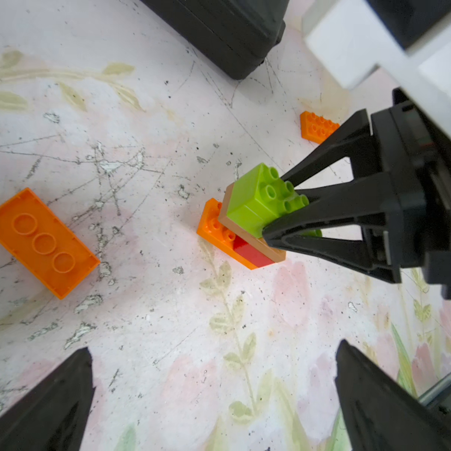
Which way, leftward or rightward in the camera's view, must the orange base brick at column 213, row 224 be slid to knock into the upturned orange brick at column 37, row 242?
leftward
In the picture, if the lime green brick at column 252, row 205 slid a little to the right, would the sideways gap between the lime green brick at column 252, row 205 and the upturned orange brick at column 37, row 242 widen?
yes
